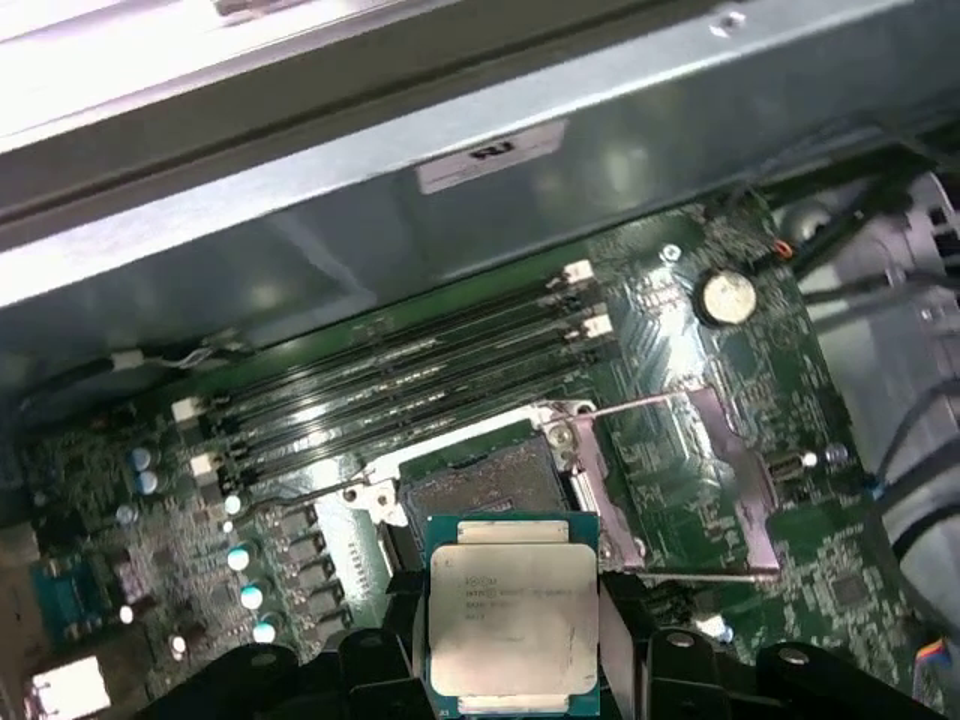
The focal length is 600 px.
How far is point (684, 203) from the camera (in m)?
0.23
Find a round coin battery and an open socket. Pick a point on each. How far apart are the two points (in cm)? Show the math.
Round coin battery: at (728, 294), depth ≈ 22.5 cm
Open socket: at (480, 480), depth ≈ 22.4 cm
Gap in the image plane ≈ 11.7 cm
Depth gap = 22.5 − 22.4 = 0.1 cm
Distance = √(gap in the image plane² + depth gap²) = √(11.7² + 0.1²) = 11.7 cm
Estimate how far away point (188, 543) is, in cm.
22.5
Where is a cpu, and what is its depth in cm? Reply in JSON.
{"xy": [513, 615], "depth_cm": 15.0}
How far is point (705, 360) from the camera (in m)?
0.23
